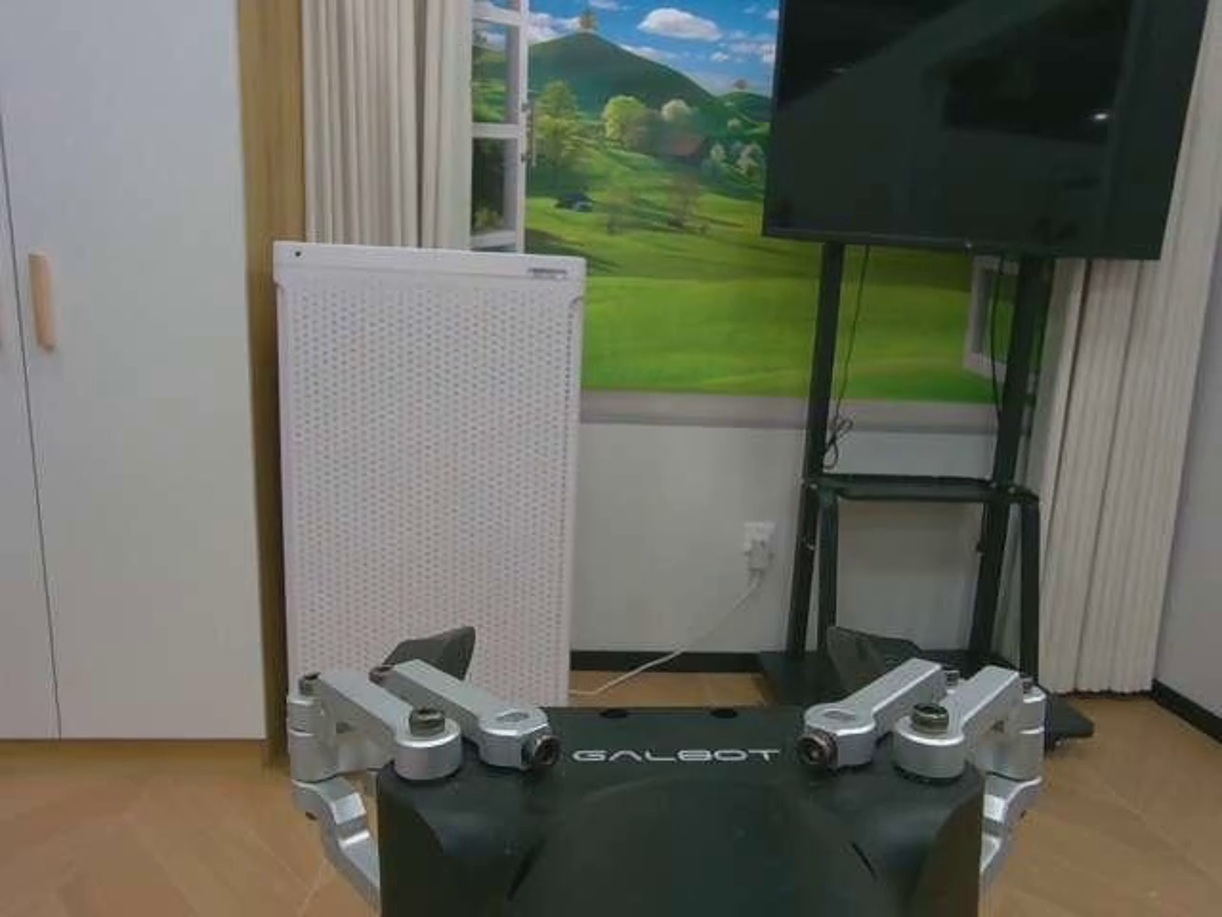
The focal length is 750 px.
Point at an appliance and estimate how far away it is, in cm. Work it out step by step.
Pixel: (424, 469)
Edge pixels: (283, 469), (575, 479)
Apparent span = √((575 − 283)² + (479 − 469)²) = 292 px
Real span ≈ 53.7 cm
Distance from the camera = focal length × real span ÷ apparent span = 750 × 53.7 ÷ 292 = 137.9 cm
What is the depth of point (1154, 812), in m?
1.53
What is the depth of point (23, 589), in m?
1.40
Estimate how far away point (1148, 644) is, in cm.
198.6
